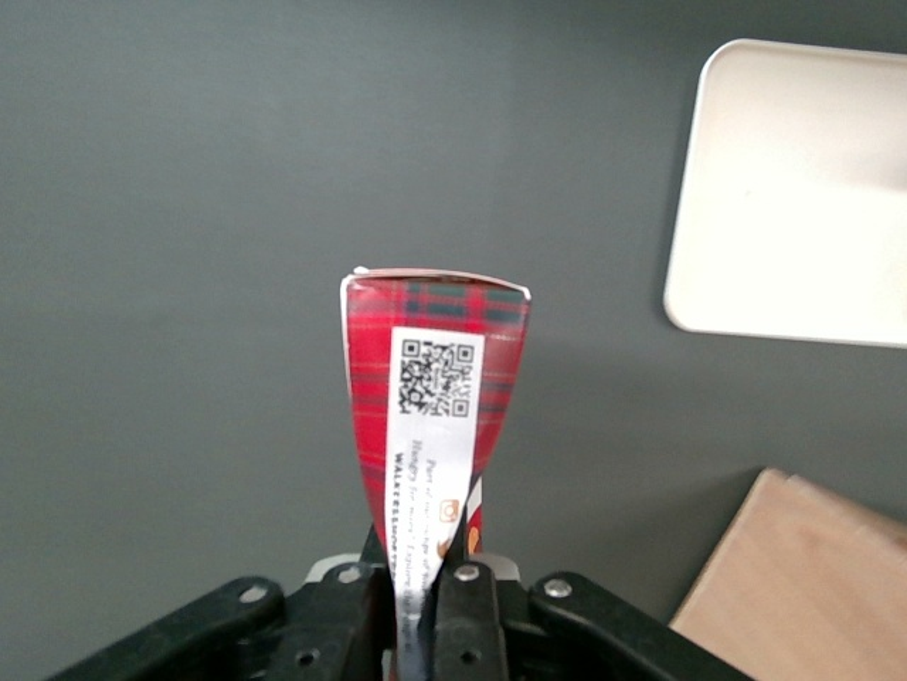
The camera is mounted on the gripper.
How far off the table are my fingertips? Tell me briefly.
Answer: To bring its tips level with the table, the hand must descend 38.5 centimeters.
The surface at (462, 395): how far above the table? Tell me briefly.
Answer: The surface at (462, 395) is 42.4 centimeters above the table.
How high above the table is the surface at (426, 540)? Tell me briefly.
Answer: Measured up from the table, the surface at (426, 540) is at 42.8 centimeters.
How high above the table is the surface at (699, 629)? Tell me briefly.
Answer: The surface at (699, 629) is 6.4 centimeters above the table.
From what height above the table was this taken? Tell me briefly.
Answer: The lens's height over the table is 53.3 centimeters.
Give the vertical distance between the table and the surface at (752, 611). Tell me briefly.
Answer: Measured up from the table, the surface at (752, 611) is at 10.3 centimeters.
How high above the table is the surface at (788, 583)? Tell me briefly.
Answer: Relative to the table, the height of the surface at (788, 583) is 11.9 centimeters.
